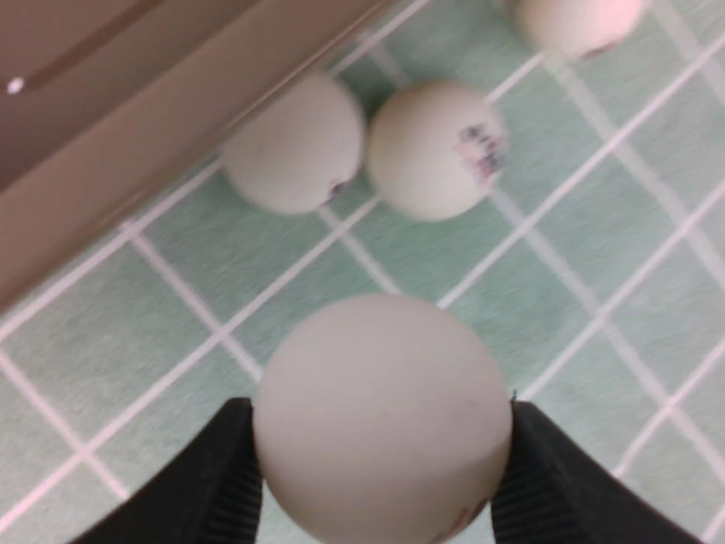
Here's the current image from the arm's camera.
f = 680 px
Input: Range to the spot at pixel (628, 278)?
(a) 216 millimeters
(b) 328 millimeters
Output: a
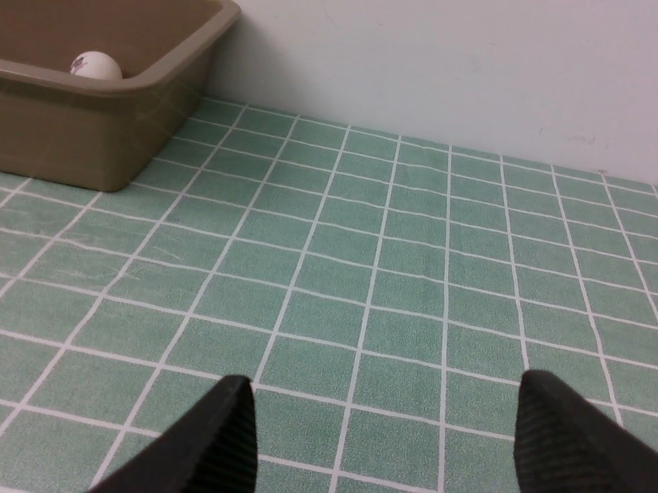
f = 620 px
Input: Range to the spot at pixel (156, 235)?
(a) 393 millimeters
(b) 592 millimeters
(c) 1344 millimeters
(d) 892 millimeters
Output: a
